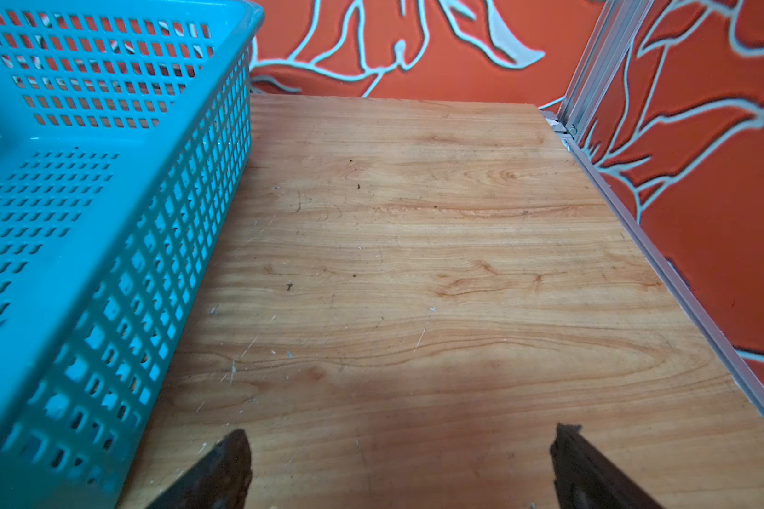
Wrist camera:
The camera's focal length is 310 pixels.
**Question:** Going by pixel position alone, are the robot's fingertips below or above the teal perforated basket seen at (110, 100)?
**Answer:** below

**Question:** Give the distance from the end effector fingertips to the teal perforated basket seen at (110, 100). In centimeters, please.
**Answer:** 36.8

